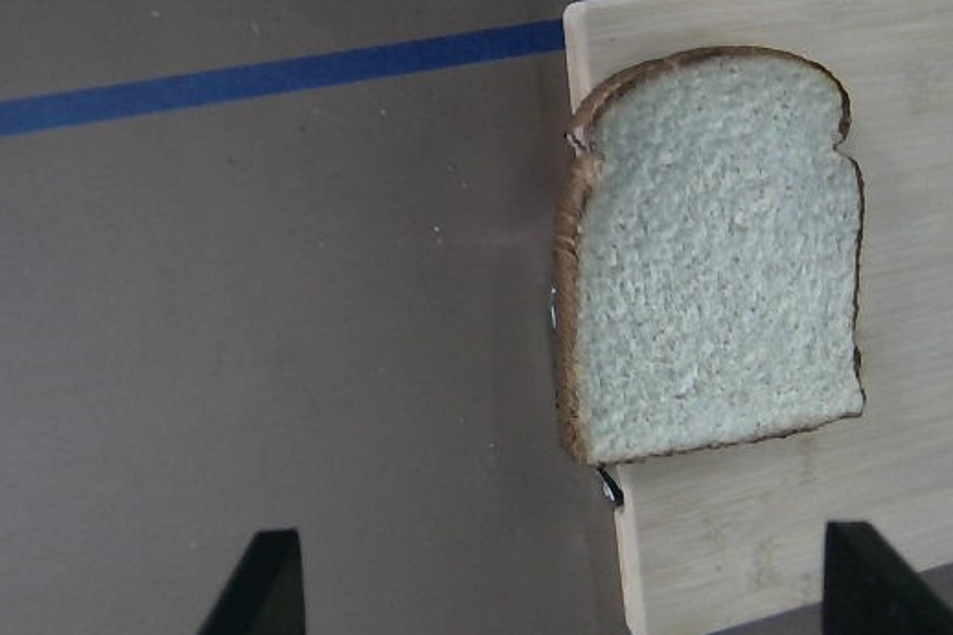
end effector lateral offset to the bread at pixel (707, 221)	Right: 2.3 in
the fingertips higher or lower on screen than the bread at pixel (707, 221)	Lower
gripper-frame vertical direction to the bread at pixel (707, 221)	Up
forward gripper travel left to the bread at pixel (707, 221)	5.3 in
